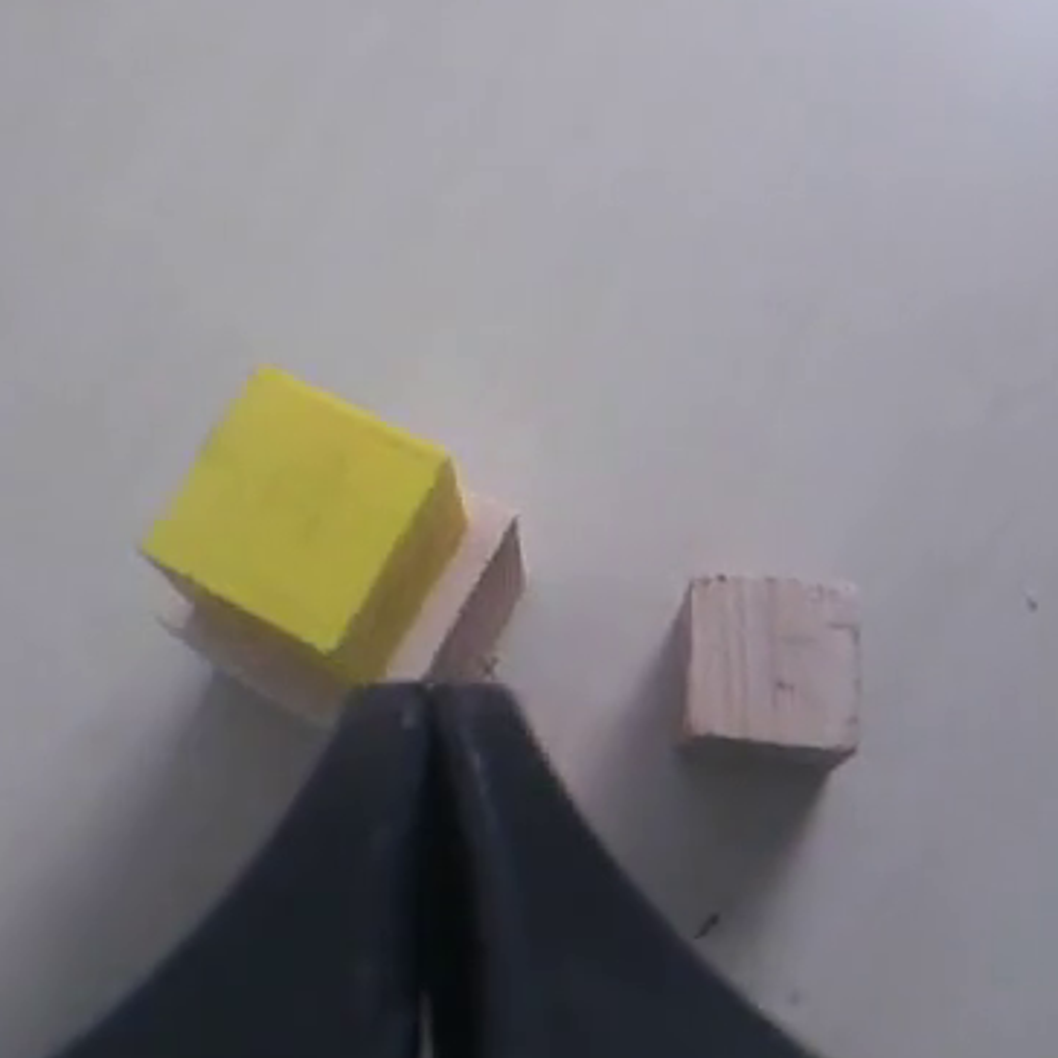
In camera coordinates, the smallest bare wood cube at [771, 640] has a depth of 427 mm.
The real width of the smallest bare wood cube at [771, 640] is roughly 49 mm.
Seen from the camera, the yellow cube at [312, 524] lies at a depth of 359 mm.
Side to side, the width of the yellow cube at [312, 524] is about 76 mm.
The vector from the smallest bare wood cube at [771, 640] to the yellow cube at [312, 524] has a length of 154 mm.
